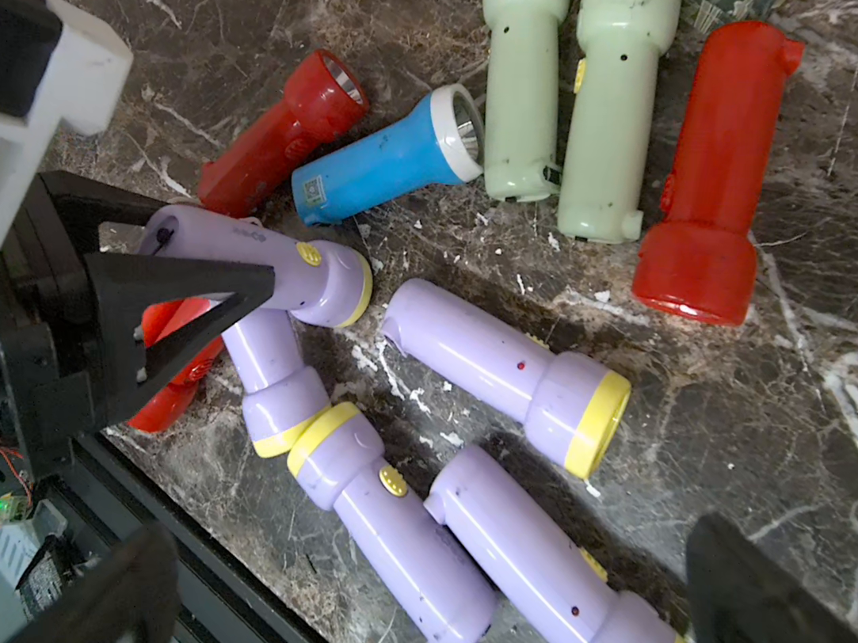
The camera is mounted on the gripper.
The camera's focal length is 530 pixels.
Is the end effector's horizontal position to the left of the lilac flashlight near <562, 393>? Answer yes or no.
Yes
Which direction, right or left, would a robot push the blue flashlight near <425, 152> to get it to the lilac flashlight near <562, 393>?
Right
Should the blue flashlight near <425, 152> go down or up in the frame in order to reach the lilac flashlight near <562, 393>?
Down
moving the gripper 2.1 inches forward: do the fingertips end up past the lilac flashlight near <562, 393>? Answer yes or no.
No
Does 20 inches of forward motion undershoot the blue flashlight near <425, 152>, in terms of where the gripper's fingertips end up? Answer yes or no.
No
